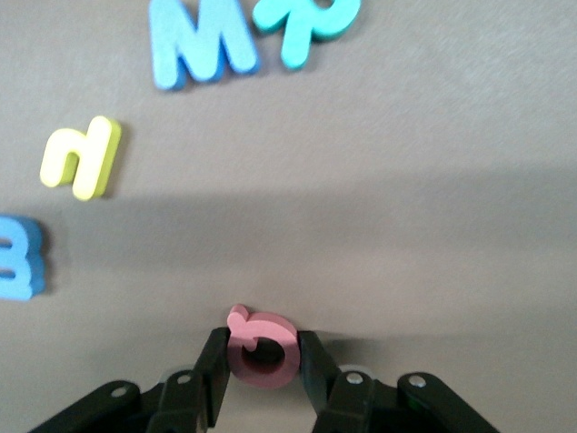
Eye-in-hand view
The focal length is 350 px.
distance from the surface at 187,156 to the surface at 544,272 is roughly 14.8 cm
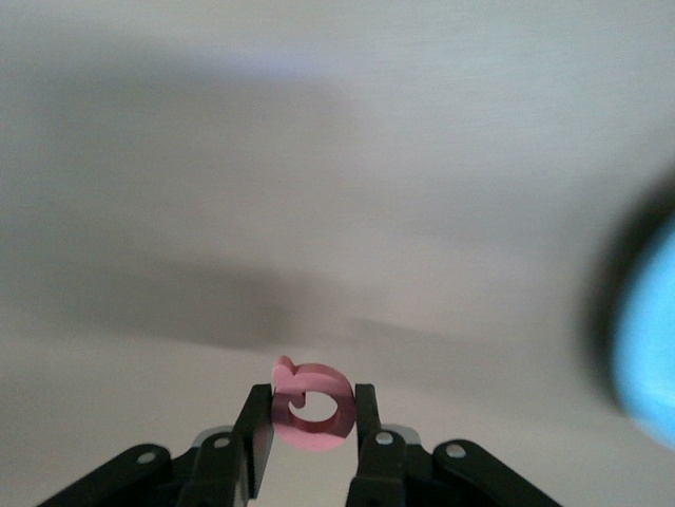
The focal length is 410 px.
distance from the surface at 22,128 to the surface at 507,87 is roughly 20.3 cm
